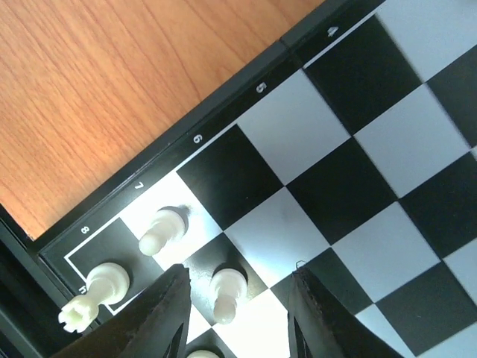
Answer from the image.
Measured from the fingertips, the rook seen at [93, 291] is 6.1 centimeters away.
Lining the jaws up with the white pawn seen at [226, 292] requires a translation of 0.6 centimeters left and 1.6 centimeters down.
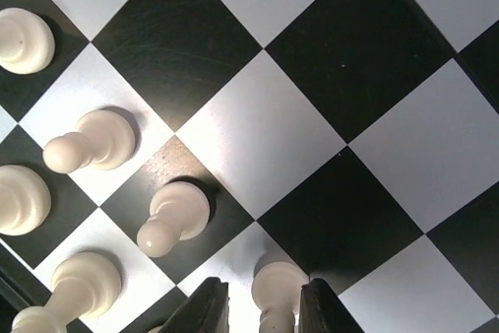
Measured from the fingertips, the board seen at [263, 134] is 4.1 centimeters away.
